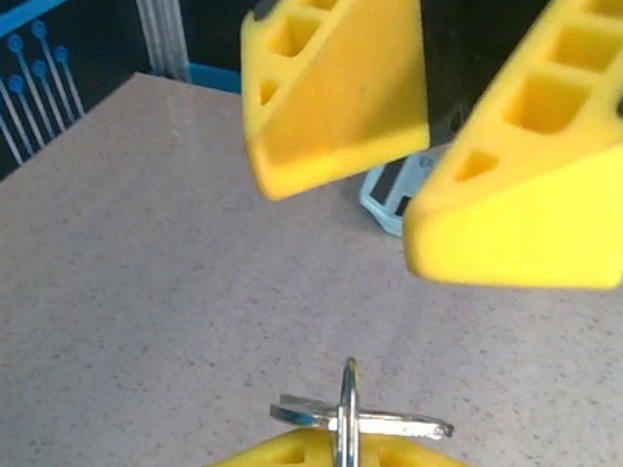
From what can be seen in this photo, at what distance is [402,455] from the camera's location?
0.260ft

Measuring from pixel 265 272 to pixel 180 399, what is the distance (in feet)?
0.482

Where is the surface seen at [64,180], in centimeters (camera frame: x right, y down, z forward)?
(-27.7, -6.0, 68.3)

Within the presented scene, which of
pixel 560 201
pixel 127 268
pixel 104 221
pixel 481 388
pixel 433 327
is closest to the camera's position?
pixel 560 201

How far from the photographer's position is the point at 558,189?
8.4 centimetres

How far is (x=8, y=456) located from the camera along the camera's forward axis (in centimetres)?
44.7

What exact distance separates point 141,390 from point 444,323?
0.853ft

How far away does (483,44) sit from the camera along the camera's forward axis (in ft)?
0.508

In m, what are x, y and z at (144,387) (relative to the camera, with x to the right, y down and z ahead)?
(-0.134, 0.124, 0.487)

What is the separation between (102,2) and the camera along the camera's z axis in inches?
29.85

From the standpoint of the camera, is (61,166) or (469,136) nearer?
(469,136)

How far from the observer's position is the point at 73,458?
0.444 metres

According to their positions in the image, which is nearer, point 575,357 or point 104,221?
point 575,357

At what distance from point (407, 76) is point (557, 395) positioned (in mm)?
404

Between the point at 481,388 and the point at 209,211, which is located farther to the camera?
the point at 209,211

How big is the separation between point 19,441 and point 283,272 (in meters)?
0.256

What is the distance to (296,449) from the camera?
0.082 metres

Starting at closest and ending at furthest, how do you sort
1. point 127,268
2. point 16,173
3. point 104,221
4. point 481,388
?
point 481,388 → point 127,268 → point 104,221 → point 16,173

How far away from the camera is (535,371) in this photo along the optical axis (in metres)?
0.485

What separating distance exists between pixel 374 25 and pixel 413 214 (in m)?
0.055

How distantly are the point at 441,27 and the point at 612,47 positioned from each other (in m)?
0.061

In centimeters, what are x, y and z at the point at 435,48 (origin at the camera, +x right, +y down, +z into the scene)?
(3.0, -4.5, 14.6)

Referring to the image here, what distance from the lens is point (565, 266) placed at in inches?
3.72
